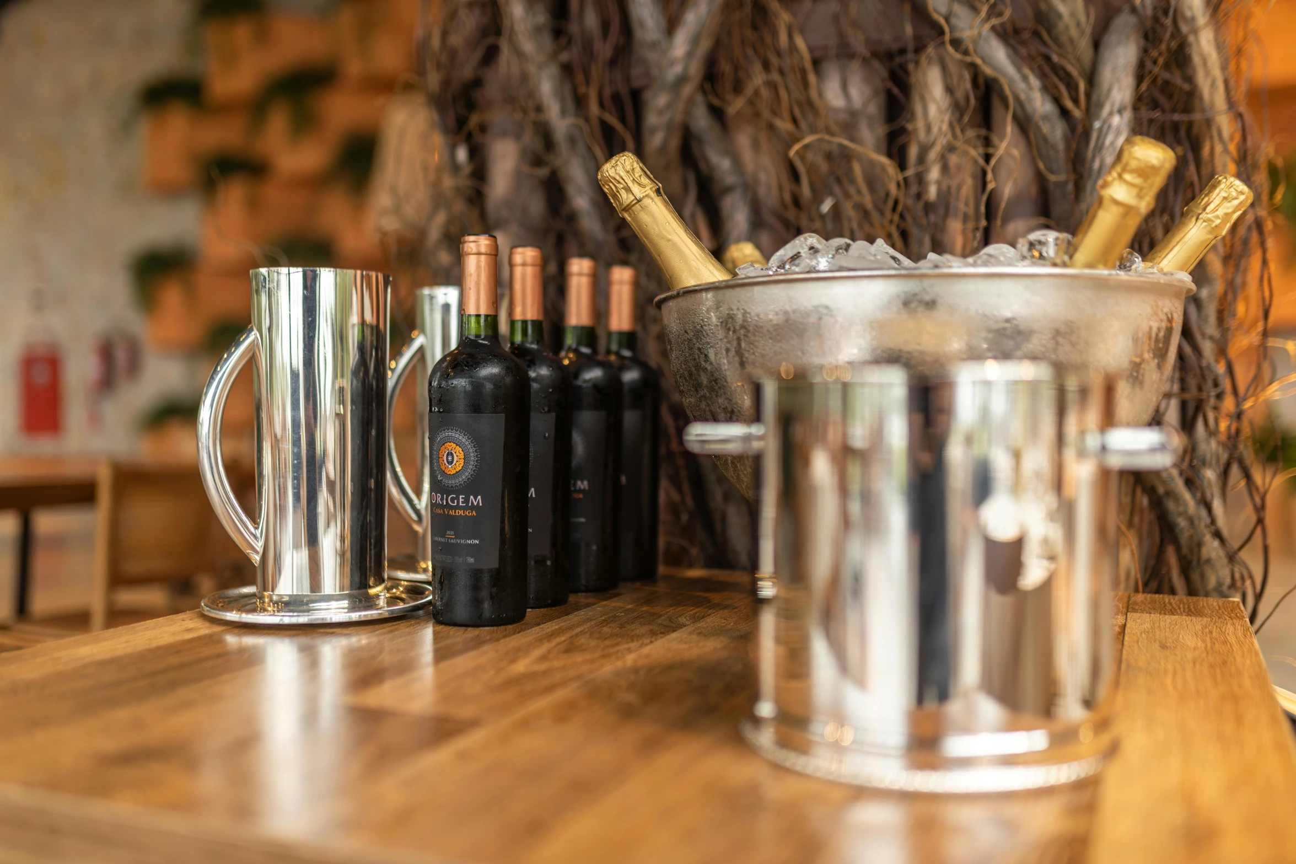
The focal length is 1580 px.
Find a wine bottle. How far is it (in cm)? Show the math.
Location: (478, 460)
Edges: (478, 235), (478, 623)
Apparent size = 623 - 235 = 388 px
Actual size ≈ 31.3 cm
Distance = focal length * actual size / apparent size = 1580 * 31.3 / 388 = 127.5 cm
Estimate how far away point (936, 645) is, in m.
0.964
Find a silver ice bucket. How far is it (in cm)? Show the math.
Location: (920, 329)
Edges: (667, 341), (1181, 317)
Apparent size = sqrt((1181 - 667)^2 + (341 - 317)^2) = 515 px
Actual size ≈ 37.5 cm
Distance = focal length * actual size / apparent size = 1580 * 37.5 / 515 = 115.0 cm
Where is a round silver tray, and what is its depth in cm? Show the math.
Location: (319, 605)
Edges: (202, 610), (430, 600)
Apparent size = sqrt((430 - 202)^2 + (610 - 600)^2) = 228 px
Actual size ≈ 19.3 cm
Distance = focal length * actual size / apparent size = 1580 * 19.3 / 228 = 133.7 cm
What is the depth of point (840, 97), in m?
1.689
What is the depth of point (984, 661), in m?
0.964
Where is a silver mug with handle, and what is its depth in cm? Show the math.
Location: (310, 451)
Edges: (310, 267), (310, 622)
Apparent size = 622 - 267 = 355 px
Actual size ≈ 30.0 cm
Distance = focal length * actual size / apparent size = 1580 * 30.0 / 355 = 133.5 cm
